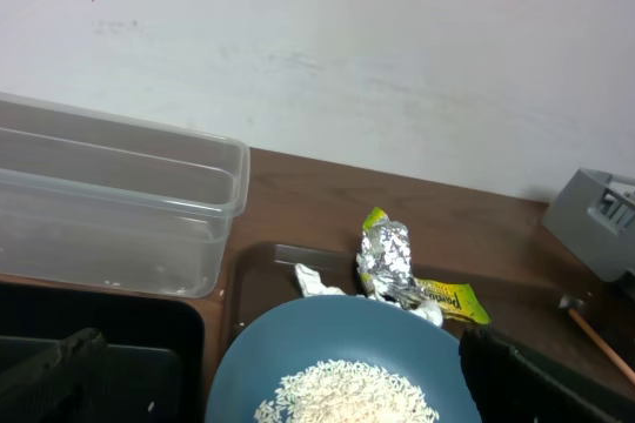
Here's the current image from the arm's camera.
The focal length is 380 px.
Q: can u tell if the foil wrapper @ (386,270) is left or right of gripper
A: right
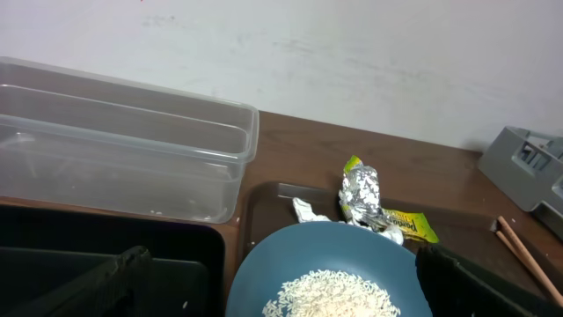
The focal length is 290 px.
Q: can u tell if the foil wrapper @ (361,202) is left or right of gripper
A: right
